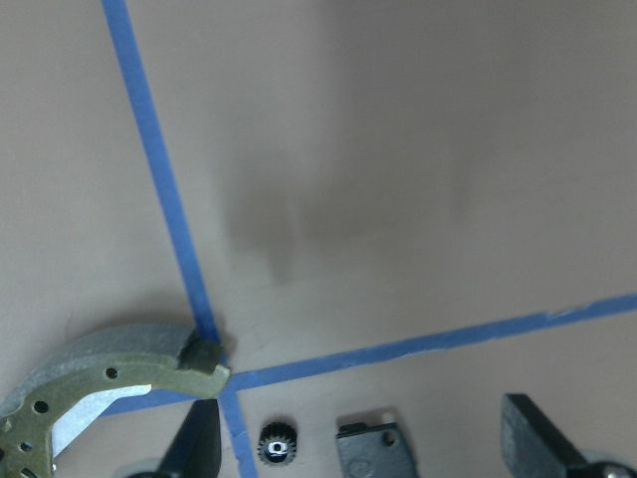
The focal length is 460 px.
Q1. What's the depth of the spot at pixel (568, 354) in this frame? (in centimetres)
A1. That's 25.1 cm.

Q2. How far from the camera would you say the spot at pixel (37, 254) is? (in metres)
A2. Maybe 0.226 m.

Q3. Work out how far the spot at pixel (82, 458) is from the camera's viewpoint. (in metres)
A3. Around 0.256 m.

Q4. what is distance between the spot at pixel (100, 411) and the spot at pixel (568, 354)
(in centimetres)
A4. roughly 25.0 cm

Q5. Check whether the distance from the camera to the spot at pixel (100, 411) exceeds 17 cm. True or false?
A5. True.

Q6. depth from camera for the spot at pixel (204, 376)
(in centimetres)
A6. The camera is 21.9 cm from the spot at pixel (204, 376).

